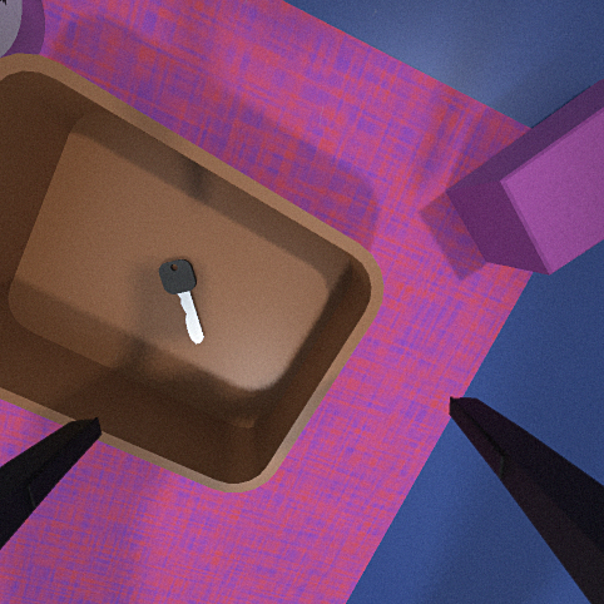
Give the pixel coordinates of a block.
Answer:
(568, 177)

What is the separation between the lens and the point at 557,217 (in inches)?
5.75

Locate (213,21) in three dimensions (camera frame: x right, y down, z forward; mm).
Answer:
(-45, -141, 172)

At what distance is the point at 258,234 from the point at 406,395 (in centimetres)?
14.3

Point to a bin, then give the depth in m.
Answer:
(102,301), 0.201 m

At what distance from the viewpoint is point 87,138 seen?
0.18 m

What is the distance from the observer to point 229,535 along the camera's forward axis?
247mm

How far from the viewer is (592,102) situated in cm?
15.5

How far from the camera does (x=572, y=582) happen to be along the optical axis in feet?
0.90

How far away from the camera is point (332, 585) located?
26.2 cm

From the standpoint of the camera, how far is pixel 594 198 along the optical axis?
14.5cm

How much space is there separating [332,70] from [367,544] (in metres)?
0.32

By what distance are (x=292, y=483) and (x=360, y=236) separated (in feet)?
0.58

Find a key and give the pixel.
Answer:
(183, 288)

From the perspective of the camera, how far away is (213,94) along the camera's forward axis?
0.18 meters

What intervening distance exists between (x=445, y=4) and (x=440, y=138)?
6.4 centimetres

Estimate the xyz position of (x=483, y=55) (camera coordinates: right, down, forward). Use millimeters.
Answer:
(98, -133, 182)
